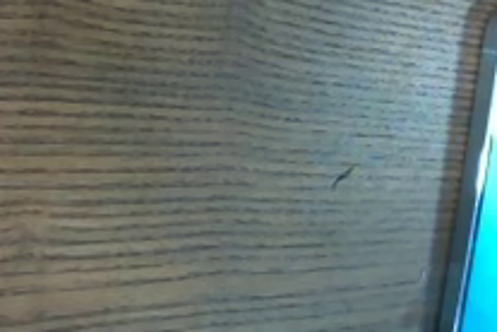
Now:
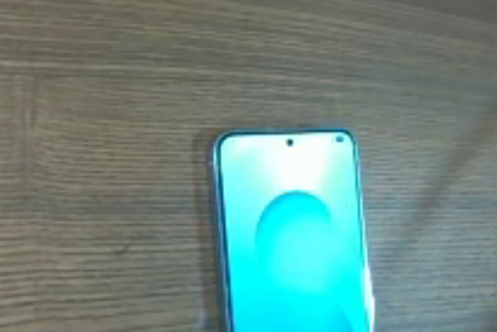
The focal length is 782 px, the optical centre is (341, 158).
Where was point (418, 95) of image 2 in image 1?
out of view
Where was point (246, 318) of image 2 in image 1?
[483, 287]
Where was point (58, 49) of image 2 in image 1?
out of view
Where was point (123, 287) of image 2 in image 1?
[335, 229]
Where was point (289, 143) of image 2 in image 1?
out of view
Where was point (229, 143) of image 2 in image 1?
out of view
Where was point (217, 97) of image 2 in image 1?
out of view
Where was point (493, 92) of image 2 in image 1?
out of view
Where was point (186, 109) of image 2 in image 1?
out of view
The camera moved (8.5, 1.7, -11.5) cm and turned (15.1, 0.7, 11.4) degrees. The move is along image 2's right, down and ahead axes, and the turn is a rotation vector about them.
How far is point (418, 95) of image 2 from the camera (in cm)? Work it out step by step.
Match in image 1: out of view, so can't triangulate
Estimated depth ≈ 38.6 cm
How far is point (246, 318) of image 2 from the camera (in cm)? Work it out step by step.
Match in image 1: (483, 287)
Lens distortion: small
Without the rotation = (483, 287) rotated by (-15.1, -0.7, -11.4) degrees = (530, 478)
Parallax in x = 530 - 246 = 284 px
Pixels from centre = 530 - 341 = 189 px
Depth = (focal length * move right - pixels from centre * move ahead) / parallax = (782 * 8.5 - 189 * (-11.5)) / 284 = (6647 - (-2173.5)) / 284 = 8820.5 / 284 = 31.1 cm
